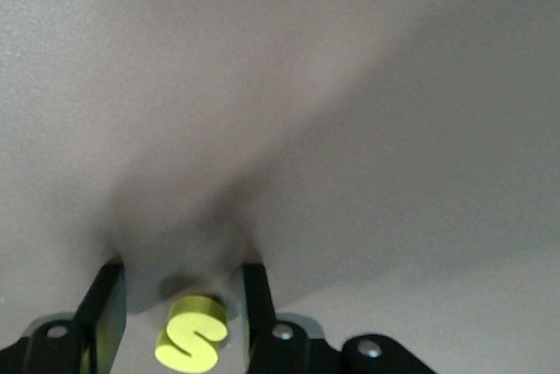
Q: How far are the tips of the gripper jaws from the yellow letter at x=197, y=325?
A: about 0.5 in
